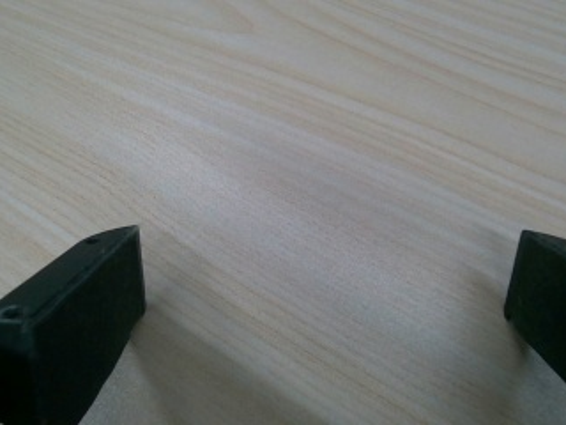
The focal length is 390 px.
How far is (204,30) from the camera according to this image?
147 millimetres

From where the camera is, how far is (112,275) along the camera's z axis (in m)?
0.072

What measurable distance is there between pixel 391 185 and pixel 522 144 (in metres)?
0.046

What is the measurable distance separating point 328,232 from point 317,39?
0.262 feet

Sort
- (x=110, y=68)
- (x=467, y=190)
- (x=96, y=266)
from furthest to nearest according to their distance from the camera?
(x=110, y=68), (x=467, y=190), (x=96, y=266)

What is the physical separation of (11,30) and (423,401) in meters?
0.188

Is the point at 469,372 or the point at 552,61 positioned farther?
the point at 552,61

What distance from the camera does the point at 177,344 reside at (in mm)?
94

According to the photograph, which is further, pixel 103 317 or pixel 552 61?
pixel 552 61

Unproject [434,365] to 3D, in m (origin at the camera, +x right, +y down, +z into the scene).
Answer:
(0.036, 0.037, 0.091)

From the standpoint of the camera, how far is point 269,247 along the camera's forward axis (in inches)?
4.17

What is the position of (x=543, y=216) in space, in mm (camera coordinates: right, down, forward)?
(75, 1, 109)

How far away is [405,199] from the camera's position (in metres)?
0.112

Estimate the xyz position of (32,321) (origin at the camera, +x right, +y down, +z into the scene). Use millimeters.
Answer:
(-35, 15, 53)

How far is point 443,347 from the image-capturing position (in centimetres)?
9.3

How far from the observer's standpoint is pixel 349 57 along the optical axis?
5.51 inches

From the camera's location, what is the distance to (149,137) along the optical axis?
12.3 centimetres

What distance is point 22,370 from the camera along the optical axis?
2.09 inches

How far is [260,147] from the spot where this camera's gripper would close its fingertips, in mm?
33

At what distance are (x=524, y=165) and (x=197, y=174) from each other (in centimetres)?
10.1

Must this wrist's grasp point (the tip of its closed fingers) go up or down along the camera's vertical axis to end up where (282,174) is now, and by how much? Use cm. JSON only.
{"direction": "up", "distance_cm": 1.8}

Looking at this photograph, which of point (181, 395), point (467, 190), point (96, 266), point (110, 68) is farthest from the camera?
point (110, 68)

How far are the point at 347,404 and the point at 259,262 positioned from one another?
40mm

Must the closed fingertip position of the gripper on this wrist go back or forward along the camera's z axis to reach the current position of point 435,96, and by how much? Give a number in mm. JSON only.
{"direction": "forward", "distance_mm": 19}

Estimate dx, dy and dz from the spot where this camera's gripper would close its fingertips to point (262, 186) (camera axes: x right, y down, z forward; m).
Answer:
(-0.016, -0.014, 0.002)

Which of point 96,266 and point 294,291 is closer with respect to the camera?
point 96,266
